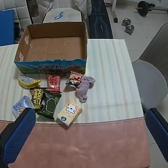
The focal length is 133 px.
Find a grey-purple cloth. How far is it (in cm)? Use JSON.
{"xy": [85, 87], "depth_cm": 56.3}
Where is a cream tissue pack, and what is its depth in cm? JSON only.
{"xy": [69, 113], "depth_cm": 49.5}
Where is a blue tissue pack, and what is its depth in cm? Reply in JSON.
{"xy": [20, 107], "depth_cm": 49.3}
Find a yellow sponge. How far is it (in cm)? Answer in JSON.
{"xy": [28, 82], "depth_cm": 55.8}
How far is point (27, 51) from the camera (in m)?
0.668
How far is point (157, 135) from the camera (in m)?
0.090
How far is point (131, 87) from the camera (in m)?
0.616
